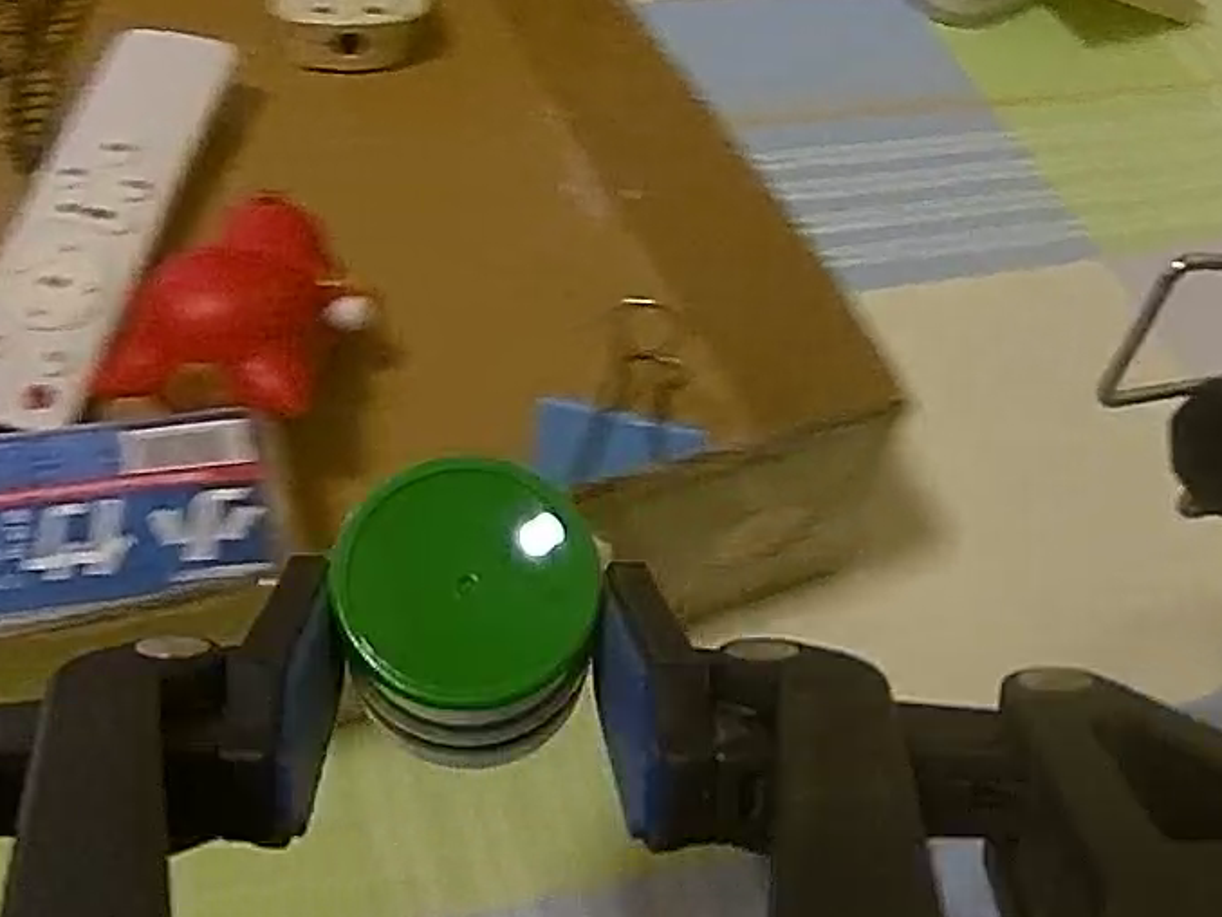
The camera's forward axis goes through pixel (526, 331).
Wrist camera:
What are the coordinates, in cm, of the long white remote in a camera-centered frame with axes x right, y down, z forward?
(-10.5, -0.9, 36.0)
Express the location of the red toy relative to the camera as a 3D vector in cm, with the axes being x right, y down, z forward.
(-5.3, 1.3, 30.8)
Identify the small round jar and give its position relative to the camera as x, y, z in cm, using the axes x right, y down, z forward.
(-0.1, 3.8, 13.6)
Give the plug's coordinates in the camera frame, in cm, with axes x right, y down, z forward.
(-3.9, -8.4, 42.9)
